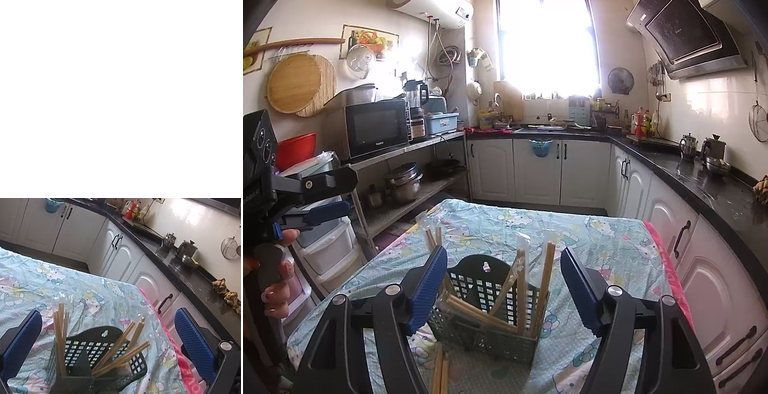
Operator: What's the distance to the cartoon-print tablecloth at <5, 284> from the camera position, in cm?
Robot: 40.9
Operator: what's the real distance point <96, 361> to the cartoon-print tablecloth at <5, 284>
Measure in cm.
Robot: 35.0
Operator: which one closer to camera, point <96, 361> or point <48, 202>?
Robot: point <96, 361>
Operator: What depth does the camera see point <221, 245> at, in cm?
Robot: 104.9
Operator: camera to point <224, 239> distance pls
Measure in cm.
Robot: 102.5
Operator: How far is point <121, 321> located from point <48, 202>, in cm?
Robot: 123.0
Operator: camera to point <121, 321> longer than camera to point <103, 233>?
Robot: no
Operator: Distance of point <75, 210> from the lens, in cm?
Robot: 138.4
